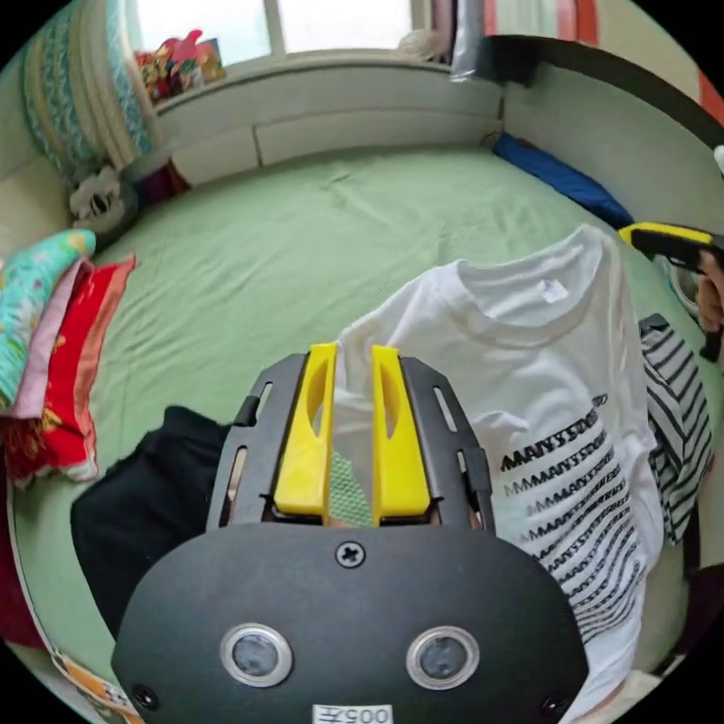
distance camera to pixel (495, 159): 0.948 m
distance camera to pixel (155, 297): 0.506 m
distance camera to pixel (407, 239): 0.558 m
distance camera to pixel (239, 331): 0.425 m
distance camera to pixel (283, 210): 0.674 m
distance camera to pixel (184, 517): 0.159 m
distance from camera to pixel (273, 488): 0.065 m
